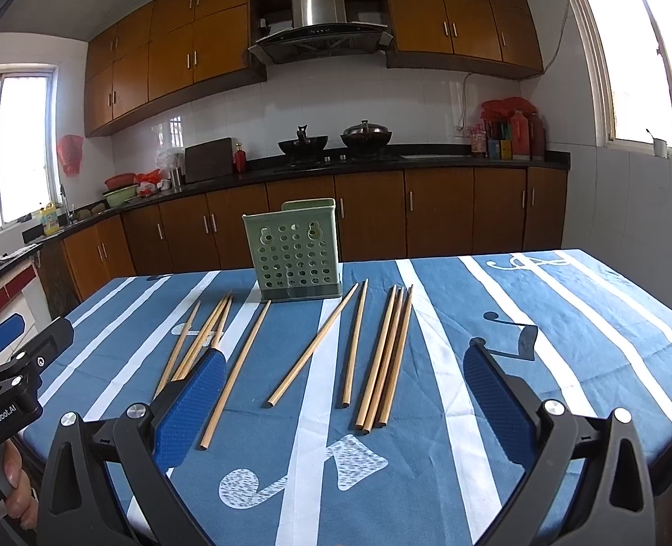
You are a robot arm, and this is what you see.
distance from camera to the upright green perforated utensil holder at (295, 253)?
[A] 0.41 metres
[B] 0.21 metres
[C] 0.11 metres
A
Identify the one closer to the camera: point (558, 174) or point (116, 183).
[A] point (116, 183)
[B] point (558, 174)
B
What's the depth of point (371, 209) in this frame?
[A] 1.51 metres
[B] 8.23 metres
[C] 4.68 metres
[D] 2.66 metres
A
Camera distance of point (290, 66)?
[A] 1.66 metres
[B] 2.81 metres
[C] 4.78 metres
A
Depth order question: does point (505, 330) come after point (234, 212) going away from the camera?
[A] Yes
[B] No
B
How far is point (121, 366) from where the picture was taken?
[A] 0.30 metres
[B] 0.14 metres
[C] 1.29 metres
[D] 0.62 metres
A
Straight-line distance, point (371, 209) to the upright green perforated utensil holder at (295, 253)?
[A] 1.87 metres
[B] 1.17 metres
B
